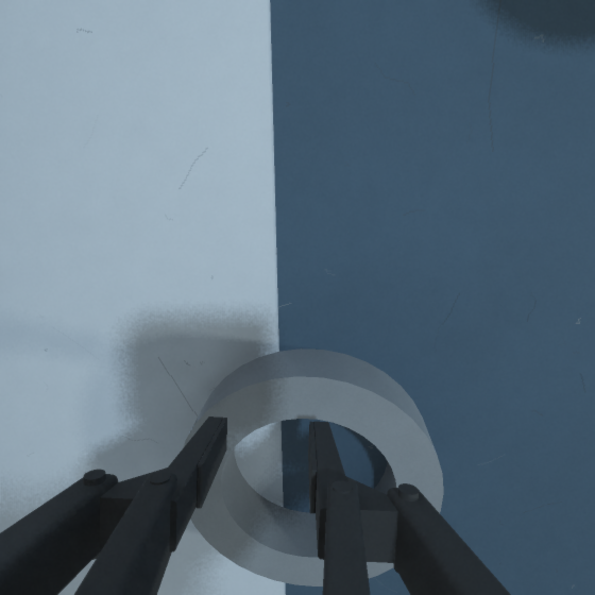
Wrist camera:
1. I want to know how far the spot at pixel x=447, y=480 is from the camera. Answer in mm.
I'd say 184 mm.
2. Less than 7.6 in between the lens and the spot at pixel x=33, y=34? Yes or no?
yes
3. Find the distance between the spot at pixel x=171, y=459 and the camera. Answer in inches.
7.6 in from the camera.
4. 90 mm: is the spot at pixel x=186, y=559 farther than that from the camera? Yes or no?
yes
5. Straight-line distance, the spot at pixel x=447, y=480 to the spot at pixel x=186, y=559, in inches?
Looks like 6.0 in.
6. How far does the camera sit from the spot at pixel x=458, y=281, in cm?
I'd estimate 15.3 cm.
